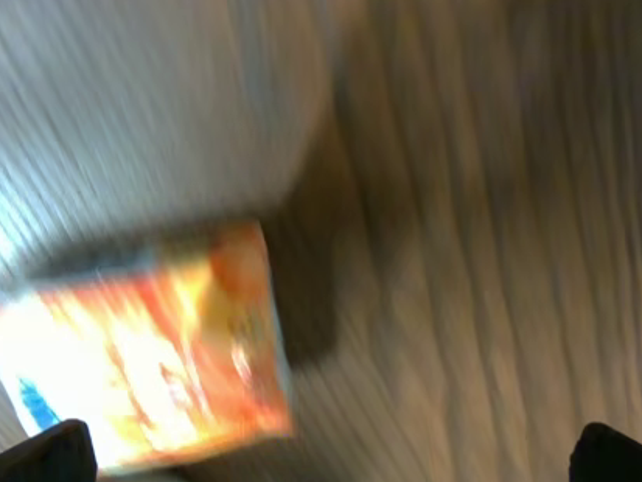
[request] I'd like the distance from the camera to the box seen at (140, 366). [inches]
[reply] around 5.0 in
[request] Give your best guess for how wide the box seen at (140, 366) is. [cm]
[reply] around 7.2 cm
